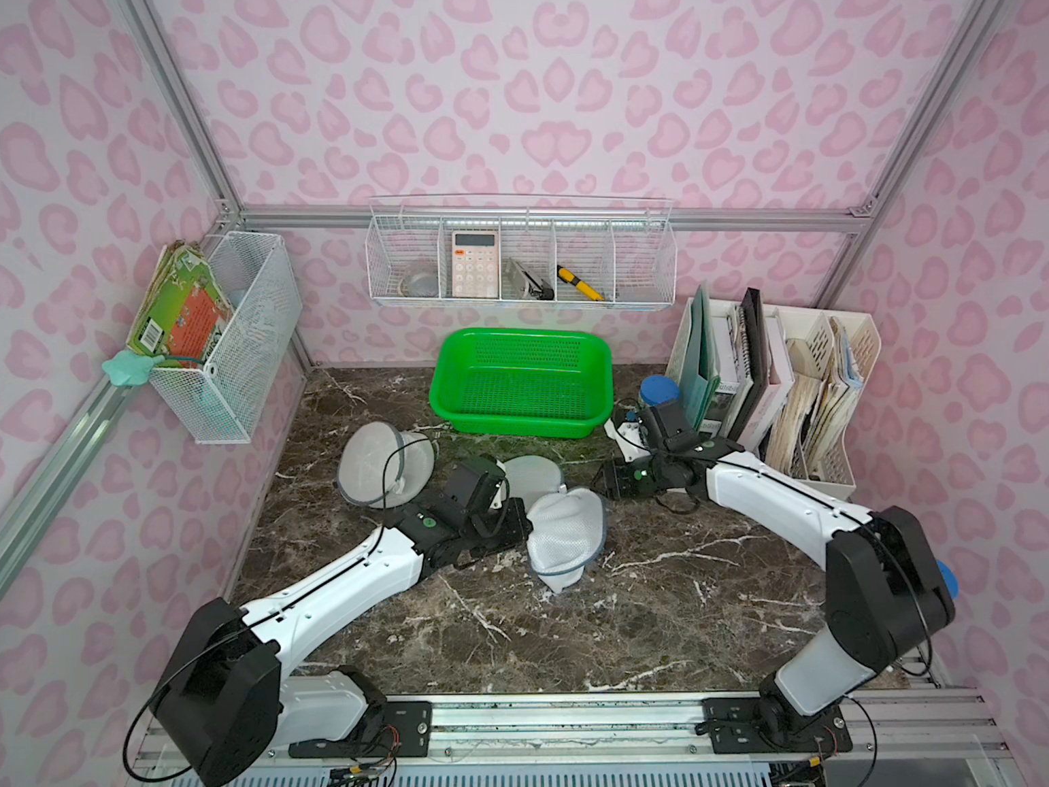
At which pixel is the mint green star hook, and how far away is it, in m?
(127, 367), 0.638 m
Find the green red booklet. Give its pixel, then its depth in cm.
(185, 306), 74.8 cm
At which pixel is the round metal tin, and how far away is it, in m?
(420, 284), 0.947 m
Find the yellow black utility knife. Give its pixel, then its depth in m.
(561, 272), 1.006 m
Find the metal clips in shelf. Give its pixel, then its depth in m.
(541, 289), 0.933 m
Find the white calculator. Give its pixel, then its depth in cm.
(474, 252), 96.0 cm
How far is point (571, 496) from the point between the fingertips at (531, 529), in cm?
12.6
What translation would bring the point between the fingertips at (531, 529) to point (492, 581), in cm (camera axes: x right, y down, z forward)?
-6.8, 10.8, 7.1
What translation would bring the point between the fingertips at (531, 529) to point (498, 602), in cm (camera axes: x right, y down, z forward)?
-5.5, 13.7, 4.9
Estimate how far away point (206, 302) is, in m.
0.795
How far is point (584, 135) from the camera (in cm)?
88.3
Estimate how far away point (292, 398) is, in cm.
122.7
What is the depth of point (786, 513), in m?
0.537
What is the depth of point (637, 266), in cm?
105.3
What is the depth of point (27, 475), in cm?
57.4
